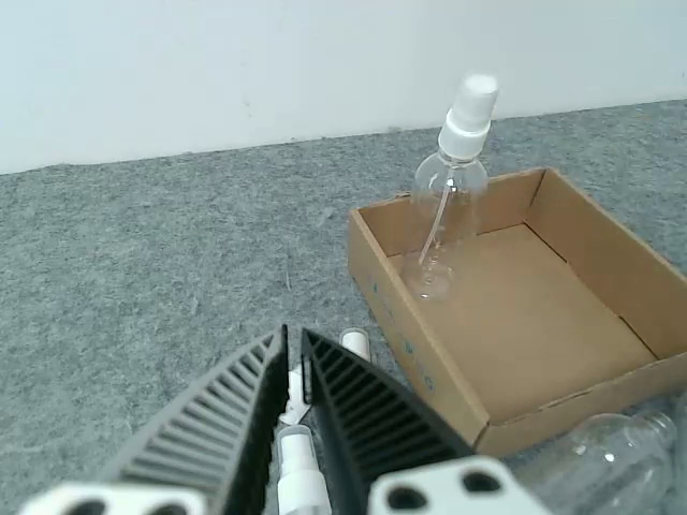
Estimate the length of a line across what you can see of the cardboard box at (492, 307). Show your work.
Actual span ≈ 15.8 cm
Opposite edges: (390, 348), (648, 246)
Span in pixels = √((648 - 390)² + (348 - 246)²) = 277 px
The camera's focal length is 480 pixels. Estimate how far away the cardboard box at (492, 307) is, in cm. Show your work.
Depth = focal length · actual span / span in pixels = 480 · 15.8 / 277 = 27.4 cm
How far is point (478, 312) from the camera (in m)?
0.308
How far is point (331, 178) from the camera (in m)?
0.403
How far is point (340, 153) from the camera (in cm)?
42.9
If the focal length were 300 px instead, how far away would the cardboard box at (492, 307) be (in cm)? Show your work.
Depth = focal length · actual span / span in pixels = 300 · 15.8 / 277 = 17.1 cm
